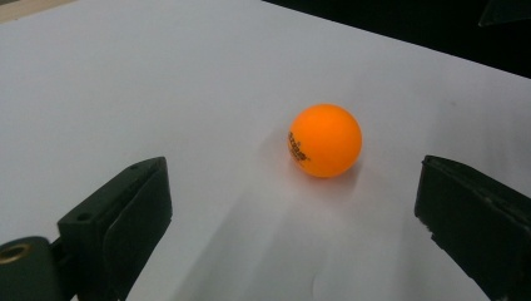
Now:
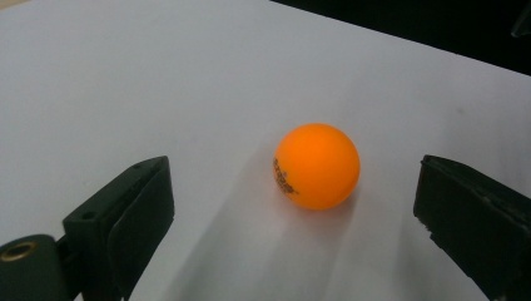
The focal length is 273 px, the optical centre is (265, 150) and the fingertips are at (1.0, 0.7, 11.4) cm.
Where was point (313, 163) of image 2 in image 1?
[323, 134]
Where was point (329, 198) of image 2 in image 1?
[337, 165]
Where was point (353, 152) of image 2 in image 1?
[357, 129]
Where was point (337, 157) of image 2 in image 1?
[344, 131]
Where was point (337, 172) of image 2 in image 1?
[343, 142]
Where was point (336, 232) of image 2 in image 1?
[341, 198]
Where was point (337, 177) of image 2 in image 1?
[343, 146]
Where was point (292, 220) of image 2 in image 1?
[302, 187]
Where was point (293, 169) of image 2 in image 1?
[306, 141]
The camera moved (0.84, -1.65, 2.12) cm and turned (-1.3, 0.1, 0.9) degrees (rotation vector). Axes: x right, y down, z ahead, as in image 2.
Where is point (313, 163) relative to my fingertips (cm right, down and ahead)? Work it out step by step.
In image 1: (323, 134)
Lens distortion: small
Without the rotation = (323, 134) rotated by (1.3, -0.1, -0.9) degrees = (322, 127)
Disparity in y = 127 - 163 = -36 px
Pixels from centre = 127 - 150 = -23 px
Depth = (focal length × move down - pixels from centre × move ahead) / disparity = (273 × (-1.65) - (-23) × 2.12) / (-36) = (-450.45 - (-48.76)) / (-36) = -401.69 / (-36) = 11.2 cm
Right of the camera = (x - centre x) × depth / focal length = (313 - 265) × 11.2 / 273 = 2.0 cm
Down from the camera = (y - centre y) × depth / focal length = (163 - 150) × 11.2 / 273 = 0.5 cm
Offset = (right, down, depth) - fingertips = (2.0, 0.5, 11.2) - (1.0, 0.7, 11.4) = (1.0, -0.2, -0.2) cm
Between the fingers? yes
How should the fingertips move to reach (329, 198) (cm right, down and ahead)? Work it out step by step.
In image 1: (337, 165)
Lens distortion: small
Without the rotation = (337, 165) rotated by (1.3, -0.1, -0.9) degrees = (337, 158)
Disparity in y = 158 - 198 = -40 px
Pixels from centre = 158 - 150 = 8 px
Depth = (focal length × move down - pixels from centre × move ahead) / disparity = (273 × (-1.65) - 8 × 2.12) / (-40) = (-450.45 - 16.96) / (-40) = -467.41 / (-40) = 11.7 cm
Right of the camera = (x - centre x) × depth / focal length = (329 - 265) × 11.7 / 273 = 2.7 cm
Down from the camera = (y - centre y) × depth / focal length = (198 - 150) × 11.7 / 273 = 2.1 cm
Offset = (right, down, depth) - fingertips = (2.7, 2.1, 11.7) - (1.0, 0.7, 11.4) = (1.7, 1.4, 0.3) cm
Between the fingers? maybe
